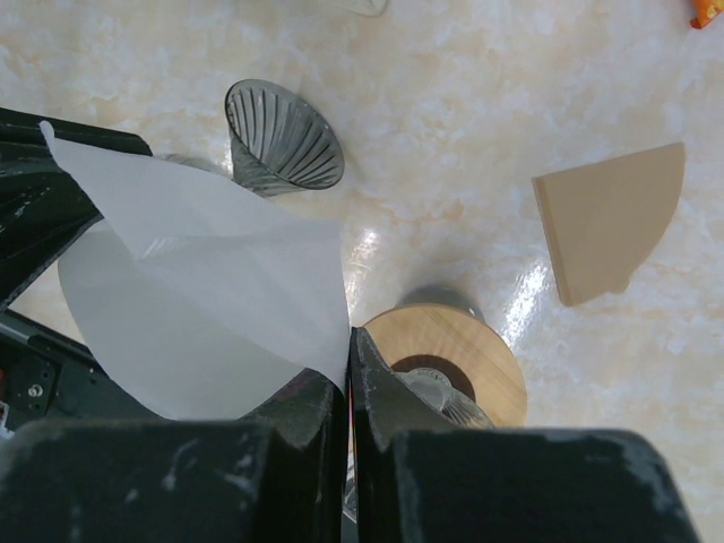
1. What's the range from the camera to the spot at (416, 333)?
[1] 64 millimeters
[2] 131 millimeters
[3] 268 millimeters
[3] 268 millimeters
2. How far back from the lens is the spot at (651, 370)?
[1] 777 millimeters
[2] 383 millimeters
[2] 383 millimeters
3. how far is it the spot at (289, 120) to the spot at (416, 333)
[1] 238 millimeters
[2] 155 millimeters
[3] 100 millimeters
[4] 65 millimeters
[1] 238 millimeters
4. I need to know if the spot at (606, 206) is closer than 800 millimeters to the camera.
[1] No
[2] Yes
[2] Yes
5. Give the depth of the spot at (356, 325) relative to the camera.
[1] 423 millimeters
[2] 743 millimeters
[1] 423 millimeters
6. How far does the camera sit from the spot at (652, 343)?
[1] 188 millimeters
[2] 540 millimeters
[3] 380 millimeters
[4] 268 millimeters
[3] 380 millimeters
7. Camera distance of the spot at (454, 290)?
[1] 402 millimeters
[2] 882 millimeters
[1] 402 millimeters
